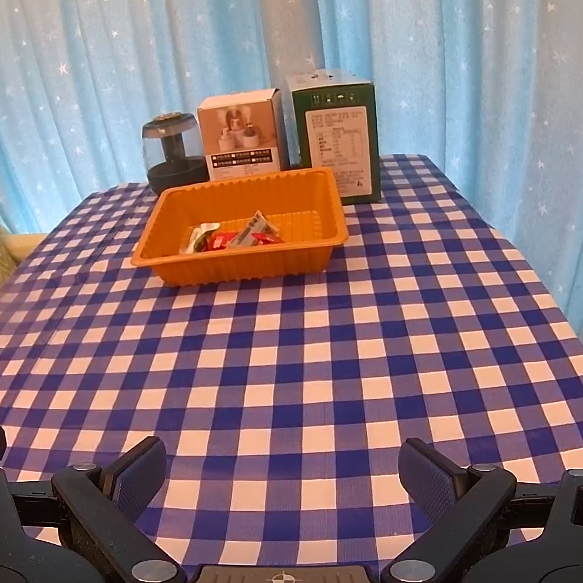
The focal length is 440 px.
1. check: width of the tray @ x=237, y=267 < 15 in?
yes
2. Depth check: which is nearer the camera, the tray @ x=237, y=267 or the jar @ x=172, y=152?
the tray
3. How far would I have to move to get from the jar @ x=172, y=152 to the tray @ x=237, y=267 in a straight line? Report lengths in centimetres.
40.4 cm
